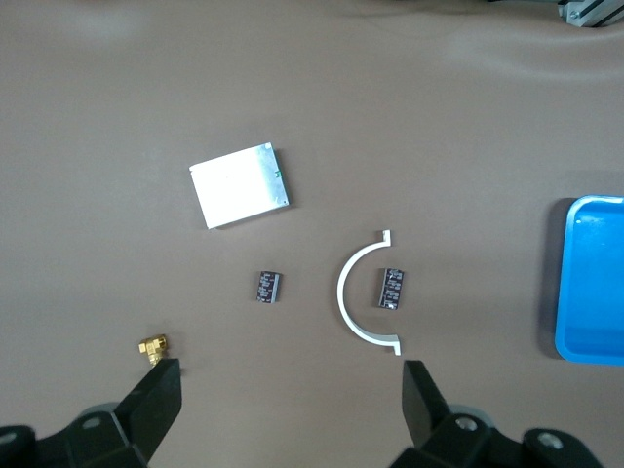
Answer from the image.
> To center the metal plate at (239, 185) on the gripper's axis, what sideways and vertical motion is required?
Left: 10.5 cm, then up: 10.5 cm
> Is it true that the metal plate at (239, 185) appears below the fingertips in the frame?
No
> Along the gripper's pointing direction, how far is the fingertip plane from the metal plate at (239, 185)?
42.1 cm
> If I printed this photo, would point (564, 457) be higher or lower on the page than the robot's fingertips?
Lower
